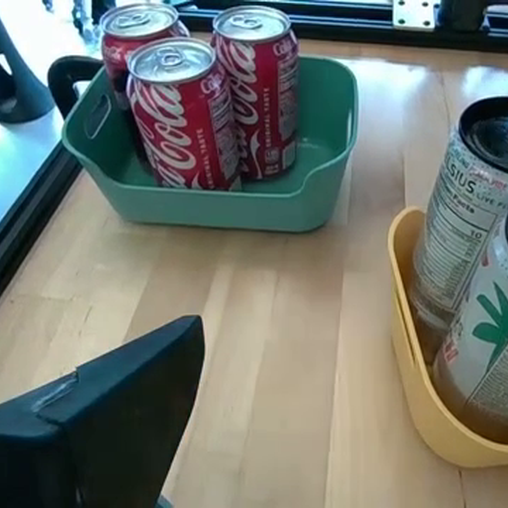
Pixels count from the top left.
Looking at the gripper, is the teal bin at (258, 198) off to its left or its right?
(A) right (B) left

B

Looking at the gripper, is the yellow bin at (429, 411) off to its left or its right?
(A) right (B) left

A

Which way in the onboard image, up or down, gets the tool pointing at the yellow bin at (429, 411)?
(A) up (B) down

B

